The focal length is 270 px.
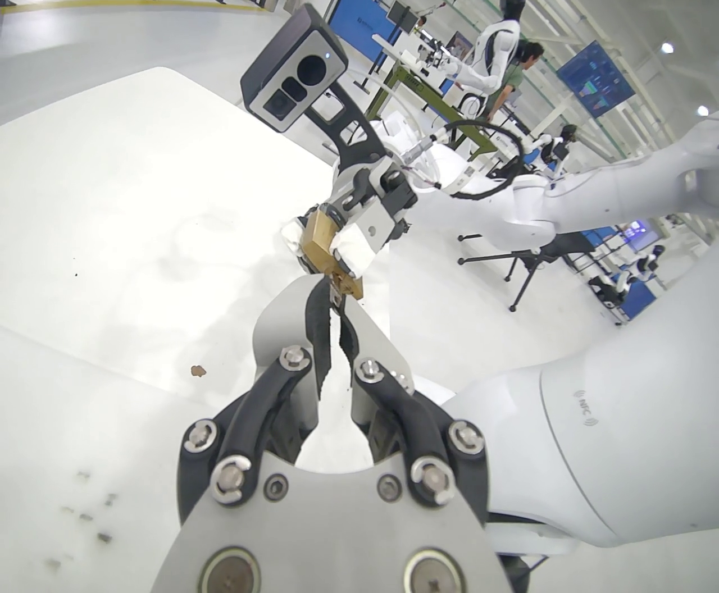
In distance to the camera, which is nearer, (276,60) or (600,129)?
(276,60)

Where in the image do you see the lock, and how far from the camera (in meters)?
[321, 243], 0.130 meters

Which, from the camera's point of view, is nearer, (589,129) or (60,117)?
(60,117)

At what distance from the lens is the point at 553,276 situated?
378.5 cm

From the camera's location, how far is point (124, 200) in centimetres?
31.7

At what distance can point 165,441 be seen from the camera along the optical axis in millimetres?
217

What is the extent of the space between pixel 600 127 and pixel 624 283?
254.1cm

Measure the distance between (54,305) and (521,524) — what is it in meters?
0.553

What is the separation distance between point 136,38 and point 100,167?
7.988ft

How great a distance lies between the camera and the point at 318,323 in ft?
0.365

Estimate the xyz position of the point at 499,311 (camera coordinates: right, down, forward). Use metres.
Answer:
(1.391, 0.107, 2.309)

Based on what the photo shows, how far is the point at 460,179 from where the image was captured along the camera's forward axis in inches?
8.19

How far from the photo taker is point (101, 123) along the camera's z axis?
1.176 feet

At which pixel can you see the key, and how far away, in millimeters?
(336,290), 134 millimeters

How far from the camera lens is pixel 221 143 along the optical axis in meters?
0.478

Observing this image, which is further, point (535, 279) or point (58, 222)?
point (535, 279)

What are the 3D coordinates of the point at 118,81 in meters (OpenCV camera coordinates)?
(-0.383, -0.378, 0.421)

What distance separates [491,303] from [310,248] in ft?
8.389

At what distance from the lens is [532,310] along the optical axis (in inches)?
109.05
